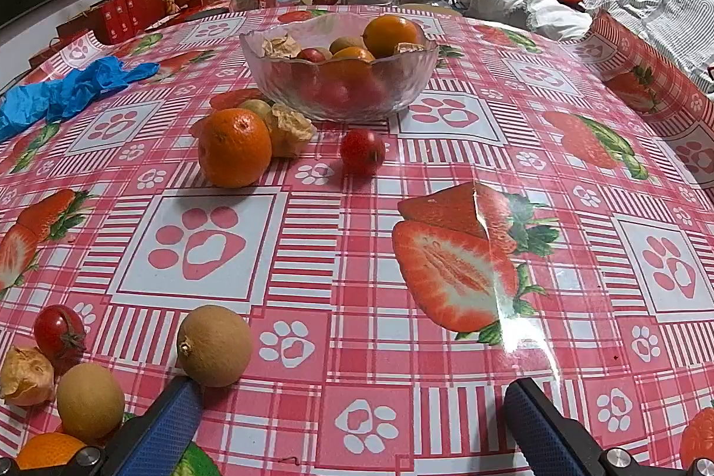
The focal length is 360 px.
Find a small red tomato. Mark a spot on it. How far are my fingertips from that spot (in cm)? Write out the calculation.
Where the fingertips would meet: at (350, 370), depth ≈ 13.1 cm
Small red tomato: at (363, 146), depth ≈ 16.4 cm
Ahead = object depth - fingertip depth = 16.4 - 13.1 = 3.3 cm
Right of the fingertips ≈ 0.6 cm
Down from the fingertips ≈ -9.6 cm
Straight-line distance = √(ahead² + right² + down²) = √(3.3² + 0.6² + (-9.6)²) = 10.2 cm
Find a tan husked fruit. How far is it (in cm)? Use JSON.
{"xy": [213, 344], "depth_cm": 10.2}
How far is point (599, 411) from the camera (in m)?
0.106
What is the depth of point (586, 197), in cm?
17.5
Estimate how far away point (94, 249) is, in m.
0.151
